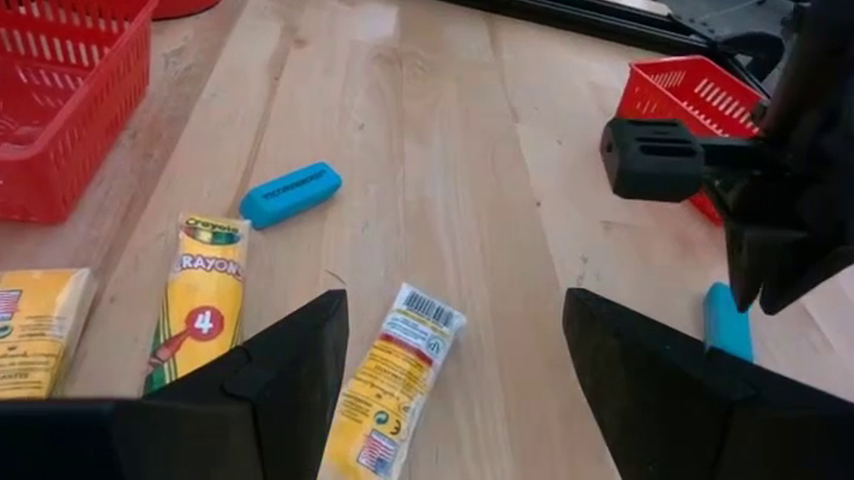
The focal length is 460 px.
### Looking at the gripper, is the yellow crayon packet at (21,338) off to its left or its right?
Easy: left.

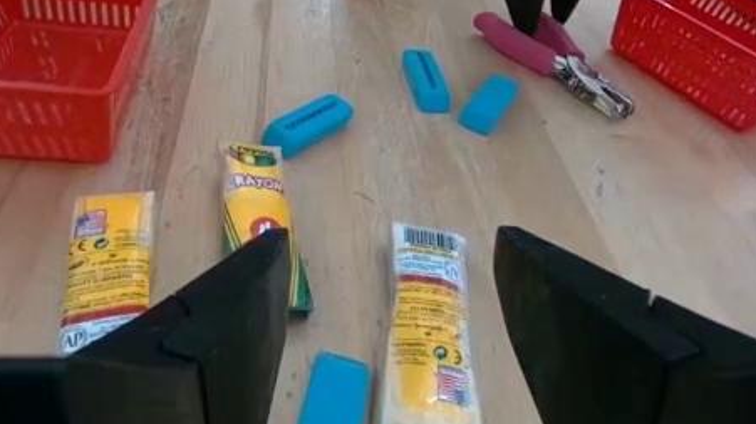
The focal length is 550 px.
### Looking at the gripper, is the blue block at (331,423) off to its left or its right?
Easy: left.

